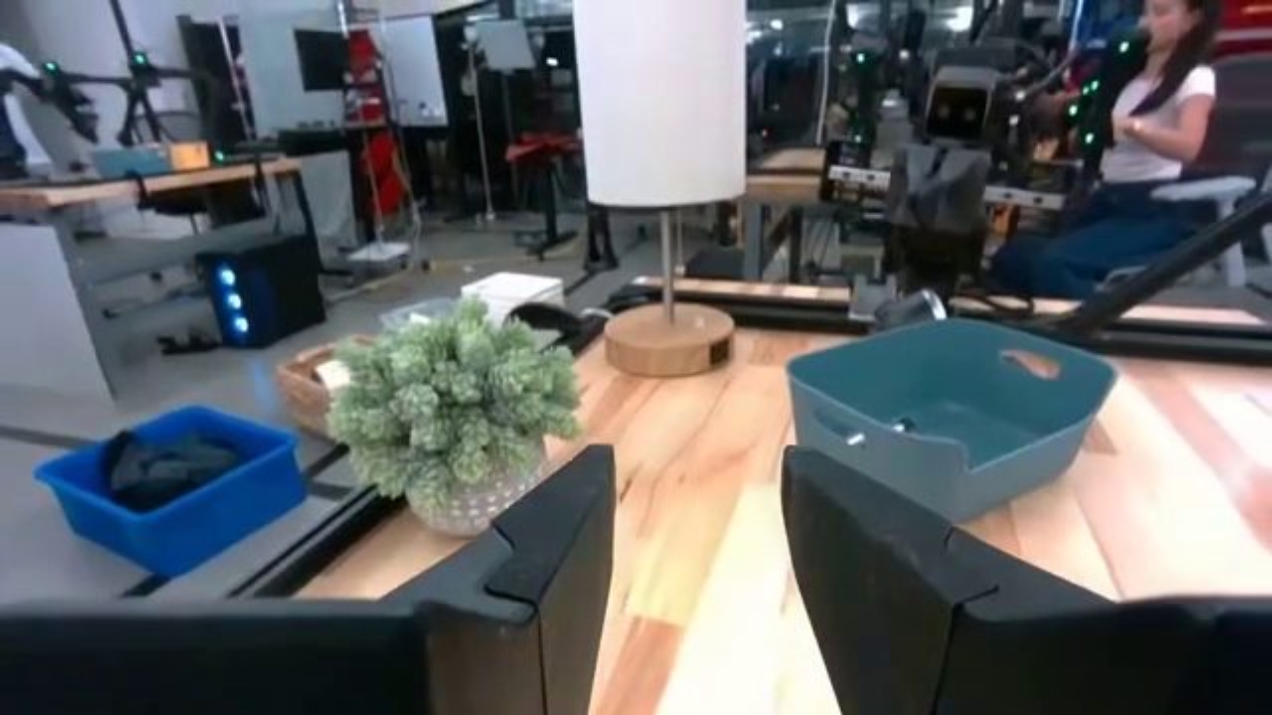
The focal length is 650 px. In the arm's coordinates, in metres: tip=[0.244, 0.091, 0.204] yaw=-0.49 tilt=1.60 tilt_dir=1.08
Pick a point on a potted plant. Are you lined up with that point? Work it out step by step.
Potted plant: pixel (458, 396)
Going straight down, the gripper lands: below the image
Error right in the image ≈ -0.120 m
Error up in the image ≈ 0.238 m
Image right, in the arm's axes = (cos(yaw), sin(yaw)) = (cos(-0.49), sin(-0.49)) = (0.882, -0.471)
Image up, in the arm's axes = (-sin(yaw), cos(yaw)) = (0.471, 0.882)
Move = error right × image right + error up × image up = -0.120 × (0.882, -0.471) + 0.238 × (0.471, 0.882) = (0.006, 0.266) m
Goal = tip + move = (0.244, 0.091) + (0.006, 0.266) = (0.250, 0.357) m
Distance to move = √(0.006² + 0.266²) = 0.266 m
Lined up (within 0.02 m)? 0.266 ≥ 0.02, so no
